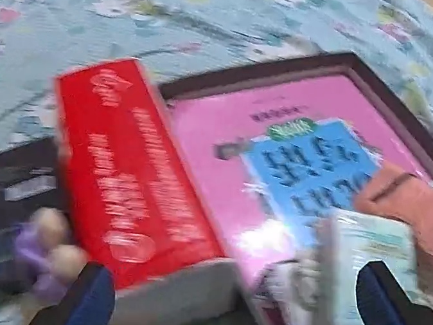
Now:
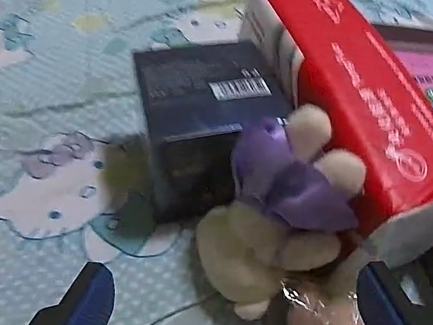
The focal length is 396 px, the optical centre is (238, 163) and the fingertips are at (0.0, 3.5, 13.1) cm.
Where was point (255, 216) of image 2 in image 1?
[33, 296]
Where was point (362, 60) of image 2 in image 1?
[121, 144]
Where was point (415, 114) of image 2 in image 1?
[154, 192]
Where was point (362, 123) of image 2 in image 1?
[92, 214]
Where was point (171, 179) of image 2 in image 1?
out of view
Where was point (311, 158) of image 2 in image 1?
[48, 252]
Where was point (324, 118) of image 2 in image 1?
[53, 218]
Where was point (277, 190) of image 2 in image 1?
[31, 280]
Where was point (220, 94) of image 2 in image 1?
[12, 196]
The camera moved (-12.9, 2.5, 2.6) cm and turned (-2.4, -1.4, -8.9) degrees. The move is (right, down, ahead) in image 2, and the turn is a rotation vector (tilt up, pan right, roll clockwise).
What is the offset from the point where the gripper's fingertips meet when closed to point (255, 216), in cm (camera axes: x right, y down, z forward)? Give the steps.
In image 1: (33, 296)
Lens distortion: too large to triangulate
Estimated depth ~ 17.2 cm
Right of the camera = (x - centre x) * depth / focal length = (255 - 238) * 17.2 / 396 = 0.7 cm
Down from the camera = (y - centre y) * depth / focal length = (216 - 163) * 17.2 / 396 = 2.3 cm
Offset = (right, down, depth) - fingertips = (0.7, 2.3, 17.2) - (0.0, 3.5, 13.1) = (0.7, -1.2, 4.1) cm
Would the fingertips close on that exact spot? no
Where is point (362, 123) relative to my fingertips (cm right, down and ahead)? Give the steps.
In image 1: (92, 214)
Lens distortion: small
Without the rotation = (92, 214) rotated by (2.4, 1.4, 8.9) degrees = (99, 175)
Disparity in x = 99 - 362 = -263 px
Pixels from centre = 99 - 238 = -139 px
Depth = (focal length * move right - pixels from centre * move ahead) / disparity = (396 * (-12.9) - (-139) * 2.6) / (-263) = (-5108.4 - (-361.4)) / (-263) = -4747 / (-263) = 18.0 cm
Right of the camera ~ 5.9 cm
Down from the camera ~ -1.9 cm
Offset = (right, down, depth) - fingertips = (5.9, -1.9, 18.0) - (0.0, 3.5, 13.1) = (5.9, -5.4, 4.9) cm
Would the fingertips close on that exact spot? no
